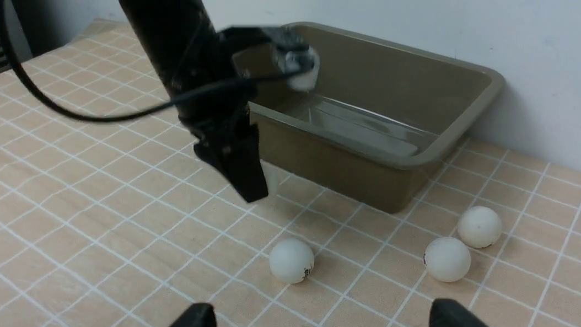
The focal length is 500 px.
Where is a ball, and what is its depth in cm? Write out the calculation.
Pixel: (446, 258)
Endpoints: (431, 243), (463, 275)
Apparent span = sqrt((463 - 431)^2 + (275 - 243)^2) = 45 px
Physical span ≈ 3.9 cm
Depth = focal length * physical span / apparent span = 500 * 3.9 / 45 = 43.3 cm
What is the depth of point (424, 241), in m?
0.49
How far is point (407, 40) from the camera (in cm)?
61.8
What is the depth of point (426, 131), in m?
0.63
